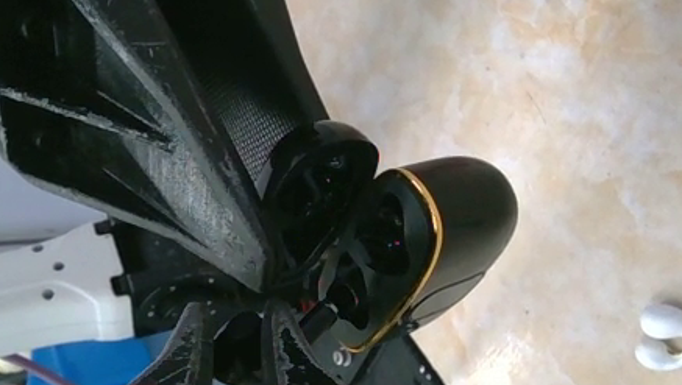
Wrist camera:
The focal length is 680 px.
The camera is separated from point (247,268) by 144 millimeters.
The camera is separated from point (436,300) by 145 millimeters.
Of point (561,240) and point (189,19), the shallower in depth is point (189,19).
